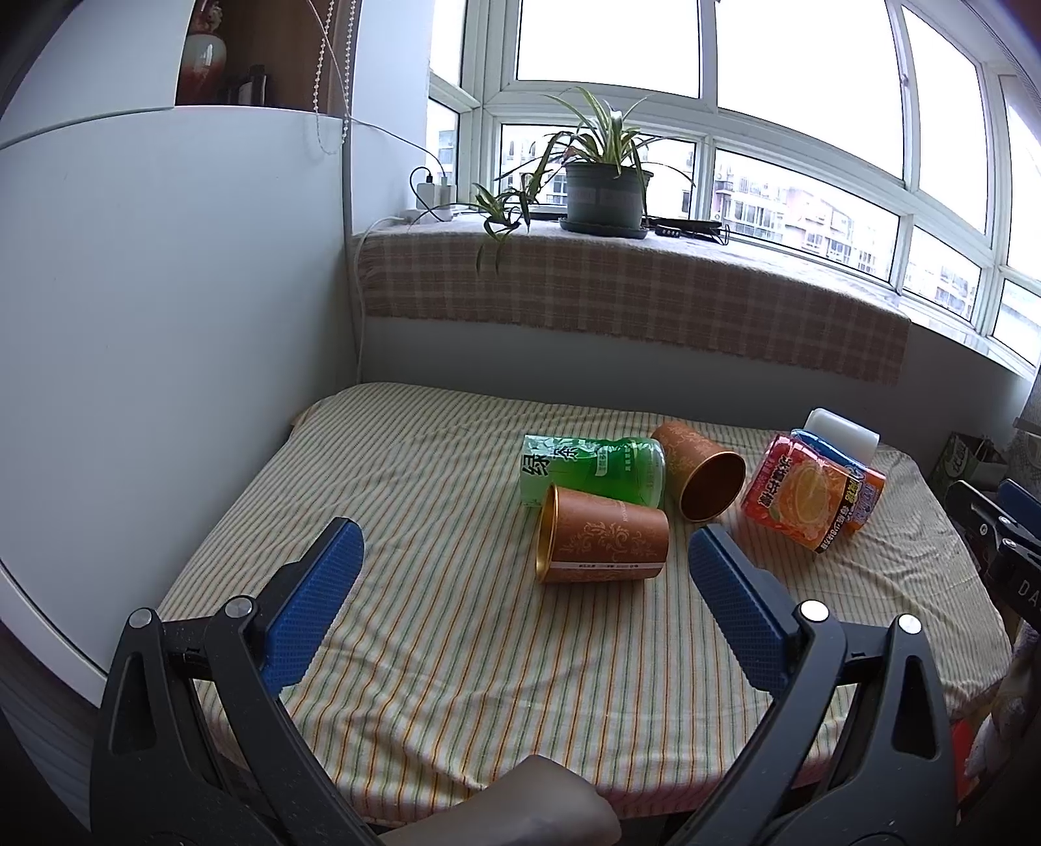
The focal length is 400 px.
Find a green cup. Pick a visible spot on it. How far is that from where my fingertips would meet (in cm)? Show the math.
Where the fingertips would meet: pixel (521, 517), depth ≈ 13.1 cm
Green cup: pixel (589, 469), depth ≈ 31.6 cm
Ahead = object depth - fingertip depth = 31.6 - 13.1 = 18.5 cm
Right of the fingertips ≈ 5.4 cm
Down from the fingertips ≈ 1.1 cm
Total distance = sqrt(ahead^2 + right^2 + down^2) = sqrt(18.5^2 + 5.4^2 + 1.1^2) = 19.3 cm
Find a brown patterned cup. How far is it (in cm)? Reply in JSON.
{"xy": [605, 544], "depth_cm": 24.6}
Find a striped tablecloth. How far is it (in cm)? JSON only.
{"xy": [455, 651], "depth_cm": 22.5}
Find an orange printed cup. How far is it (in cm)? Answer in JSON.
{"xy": [693, 458], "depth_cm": 31.8}
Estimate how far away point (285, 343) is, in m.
0.46
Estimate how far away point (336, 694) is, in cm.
18.4
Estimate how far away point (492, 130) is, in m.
1.03
